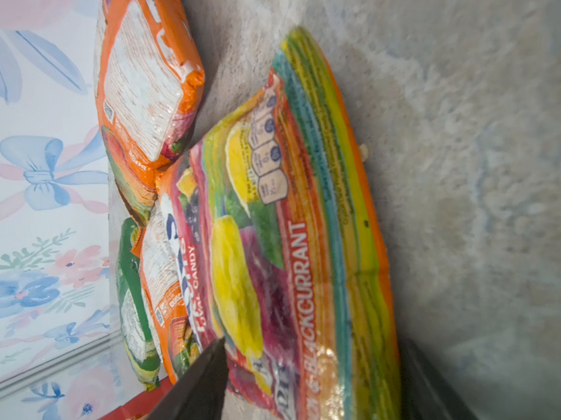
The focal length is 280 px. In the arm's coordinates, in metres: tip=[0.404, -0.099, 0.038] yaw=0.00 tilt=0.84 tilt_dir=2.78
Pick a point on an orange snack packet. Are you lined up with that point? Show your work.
Orange snack packet: at (148, 69)
Going straight down, the gripper lands at: (307, 356)
Gap right in the picture ≈ -0.101 m
Gap up in the picture ≈ 0.097 m
Picture right, in the arm's axes = (cos(yaw), sin(yaw)) = (cos(0.00), sin(0.00)) = (1.000, 0.000)
Picture up, in the arm's axes = (-sin(yaw), cos(yaw)) = (0.000, 1.000)
Move = gap right · picture right + gap up · picture up = -0.101 · (1.000, 0.000) + 0.097 · (0.000, 1.000) = (-0.101, 0.097) m
Goal = tip + move = (0.404, -0.099) + (-0.101, 0.097) = (0.303, -0.002) m
Distance to move = √((-0.101)² + 0.097²) = 0.140 m
Lined up (within 0.02 m)? 0.140 ≥ 0.02, so no
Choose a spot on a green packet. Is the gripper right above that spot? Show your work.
Green packet: at (140, 346)
Going straight down, the gripper lands at: (307, 356)
Gap right in the picture ≈ -0.238 m
Gap up in the picture ≈ -0.126 m (measured in the arm's xy plane; from this camera angle, the point appears above the landing spot)
Picture right, in the arm's axes = (cos(yaw), sin(yaw)) = (cos(0.00), sin(0.00)) = (1.000, 0.000)
Picture up, in the arm's axes = (-sin(yaw), cos(yaw)) = (0.000, 1.000)
Move = gap right · picture right + gap up · picture up = -0.238 · (1.000, 0.000) + (-0.126) · (0.000, 1.000) = (-0.238, -0.126) m
Goal = tip + move = (0.404, -0.099) + (-0.238, -0.126) = (0.166, -0.225) m
Distance to move = √((-0.238)² + (-0.126)²) = 0.269 m
Lined up (within 0.02 m)? 0.269 ≥ 0.02, so no
